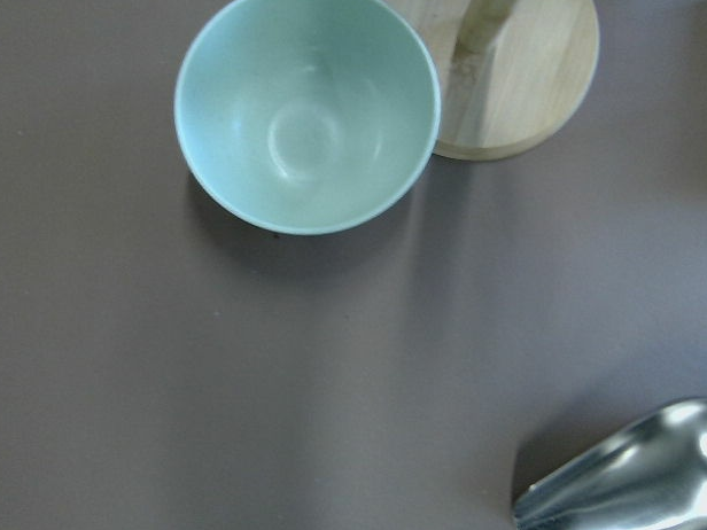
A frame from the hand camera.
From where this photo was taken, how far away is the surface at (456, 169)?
12.8in
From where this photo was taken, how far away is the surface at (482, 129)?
12.5in
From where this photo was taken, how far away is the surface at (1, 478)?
12.1in
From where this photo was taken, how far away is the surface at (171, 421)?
12.3in
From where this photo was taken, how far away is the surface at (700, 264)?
12.7in
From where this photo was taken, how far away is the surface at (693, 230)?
12.8in
